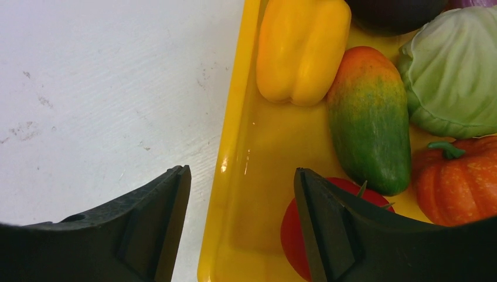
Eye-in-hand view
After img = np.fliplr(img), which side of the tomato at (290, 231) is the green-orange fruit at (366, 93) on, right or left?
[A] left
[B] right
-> A
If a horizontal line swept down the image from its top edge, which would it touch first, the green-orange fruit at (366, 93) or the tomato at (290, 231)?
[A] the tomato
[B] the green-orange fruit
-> B
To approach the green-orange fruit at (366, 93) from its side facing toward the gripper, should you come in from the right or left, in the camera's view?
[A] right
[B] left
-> B
